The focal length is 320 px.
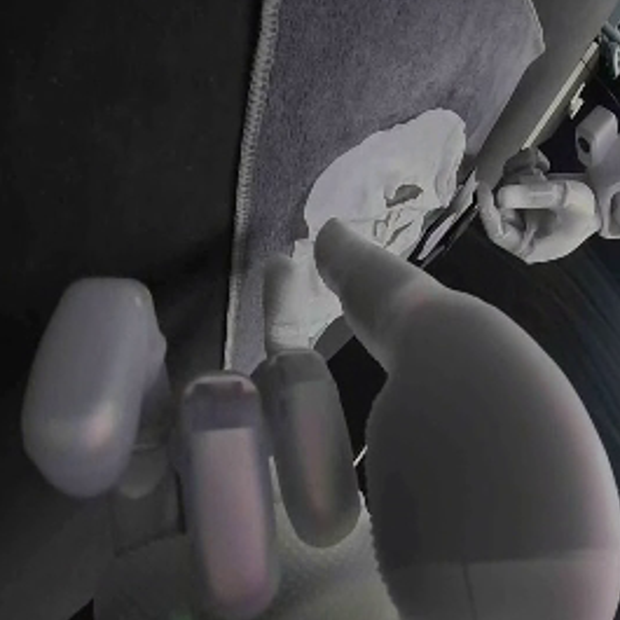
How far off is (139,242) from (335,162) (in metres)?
0.098

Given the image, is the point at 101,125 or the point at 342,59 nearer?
the point at 101,125

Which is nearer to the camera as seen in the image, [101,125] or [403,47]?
[101,125]

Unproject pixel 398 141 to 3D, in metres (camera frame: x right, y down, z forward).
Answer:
(0.053, -0.085, 0.181)

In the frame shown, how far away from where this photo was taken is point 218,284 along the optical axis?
0.154 metres

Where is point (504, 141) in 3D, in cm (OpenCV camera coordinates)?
(29.3, -21.8, 40.5)

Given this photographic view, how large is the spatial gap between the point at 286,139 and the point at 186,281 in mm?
64

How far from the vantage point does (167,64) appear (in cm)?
7.1

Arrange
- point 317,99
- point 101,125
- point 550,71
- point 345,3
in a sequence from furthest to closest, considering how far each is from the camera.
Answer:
point 550,71 → point 317,99 → point 345,3 → point 101,125

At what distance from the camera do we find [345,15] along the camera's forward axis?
94 mm

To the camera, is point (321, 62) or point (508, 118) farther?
point (508, 118)

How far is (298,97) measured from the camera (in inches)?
4.30

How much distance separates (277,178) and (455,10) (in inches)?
4.63

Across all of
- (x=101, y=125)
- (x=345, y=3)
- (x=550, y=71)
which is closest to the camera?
(x=101, y=125)

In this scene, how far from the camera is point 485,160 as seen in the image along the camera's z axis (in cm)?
40.2

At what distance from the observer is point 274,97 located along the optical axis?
0.335ft

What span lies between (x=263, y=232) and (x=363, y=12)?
8.9cm

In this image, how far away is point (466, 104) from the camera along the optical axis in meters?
0.217

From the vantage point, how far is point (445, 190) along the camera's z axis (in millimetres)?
321

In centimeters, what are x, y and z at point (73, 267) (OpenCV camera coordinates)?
(-7.6, -1.2, 8.6)

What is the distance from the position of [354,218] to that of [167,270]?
13.0 cm

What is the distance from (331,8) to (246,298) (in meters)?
0.124

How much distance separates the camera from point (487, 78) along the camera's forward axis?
0.684ft
